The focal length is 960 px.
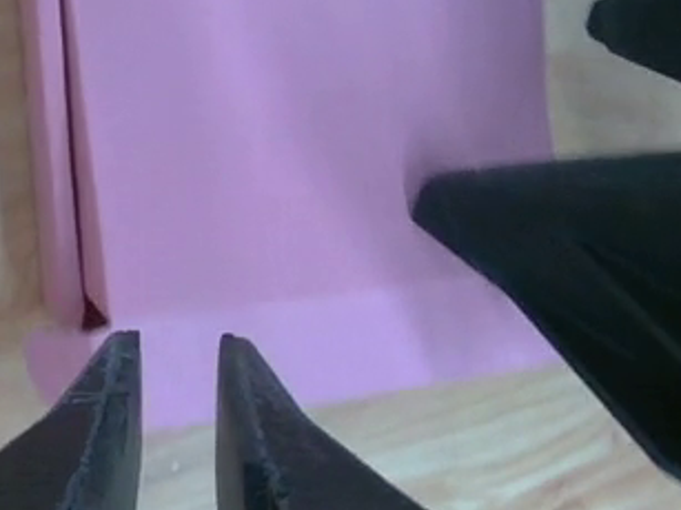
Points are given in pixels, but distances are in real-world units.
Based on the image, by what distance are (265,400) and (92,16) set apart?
0.366 feet

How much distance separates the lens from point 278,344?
0.671 ft

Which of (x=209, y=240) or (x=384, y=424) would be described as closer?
(x=209, y=240)

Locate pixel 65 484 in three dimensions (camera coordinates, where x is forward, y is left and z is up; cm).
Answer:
(8.5, 2.5, -2.1)

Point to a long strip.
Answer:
[338, 338]

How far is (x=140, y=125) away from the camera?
19.5cm

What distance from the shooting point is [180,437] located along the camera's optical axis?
0.802 ft

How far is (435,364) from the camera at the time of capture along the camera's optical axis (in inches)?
8.76

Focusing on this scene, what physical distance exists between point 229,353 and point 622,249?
8.6 cm

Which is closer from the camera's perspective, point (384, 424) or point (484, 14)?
point (484, 14)

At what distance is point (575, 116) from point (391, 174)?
0.316 feet

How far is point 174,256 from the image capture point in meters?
0.196

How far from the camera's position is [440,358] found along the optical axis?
223 mm

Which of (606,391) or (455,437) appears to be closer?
(606,391)

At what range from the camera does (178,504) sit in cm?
24.7

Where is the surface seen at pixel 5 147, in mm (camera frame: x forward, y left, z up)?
(215, 78, 25)

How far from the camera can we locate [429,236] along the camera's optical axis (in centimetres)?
22.2

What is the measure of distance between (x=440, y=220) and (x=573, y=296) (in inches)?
1.24
